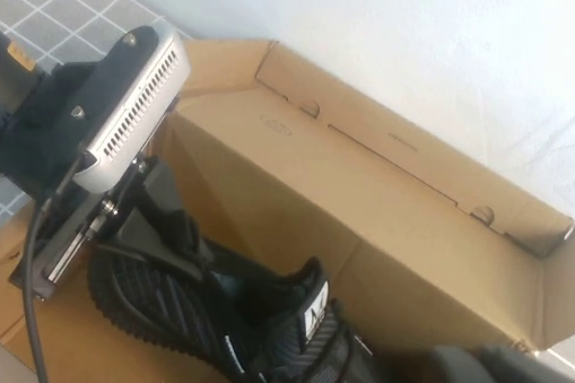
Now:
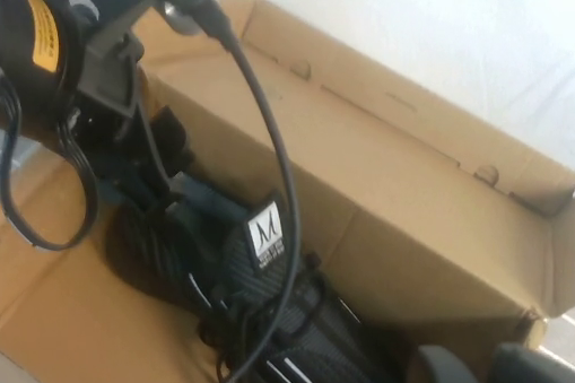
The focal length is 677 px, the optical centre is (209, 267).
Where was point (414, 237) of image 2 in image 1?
[410, 268]
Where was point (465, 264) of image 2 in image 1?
[459, 296]
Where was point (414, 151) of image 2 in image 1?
[414, 190]
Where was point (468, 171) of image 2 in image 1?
[465, 210]
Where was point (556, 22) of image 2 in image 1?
[552, 75]
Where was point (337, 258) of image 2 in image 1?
[337, 285]
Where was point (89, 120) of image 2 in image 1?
moved
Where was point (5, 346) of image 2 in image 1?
[15, 353]
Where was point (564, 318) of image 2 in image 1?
[553, 357]
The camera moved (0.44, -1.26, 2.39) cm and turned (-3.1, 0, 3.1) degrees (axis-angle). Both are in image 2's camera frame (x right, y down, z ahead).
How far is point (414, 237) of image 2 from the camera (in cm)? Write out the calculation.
In image 1: (410, 268)
Lens distortion: small
Corrected for the turn = (410, 268) rotated by (3.1, 0, -3.1) degrees = (409, 220)
Shift in y = 220 - 237 = -17 px
Pixels from centre = 220 - 267 = -47 px
Depth = (focal length * move down - pixels from centre * move ahead) / shift = (677 * (-1.26) - (-47) * 2.39) / (-17) = (-853.02 - (-112.33)) / (-17) = -740.69 / (-17) = 43.6 cm
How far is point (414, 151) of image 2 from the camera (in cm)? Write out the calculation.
In image 1: (414, 190)
Lens distortion: small
Corrected for the turn = (414, 190) rotated by (3.1, 0, -3.1) degrees = (410, 142)
Shift in y = 142 - 151 = -9 px, too small to triangulate
Depth ≈ 57.8 cm
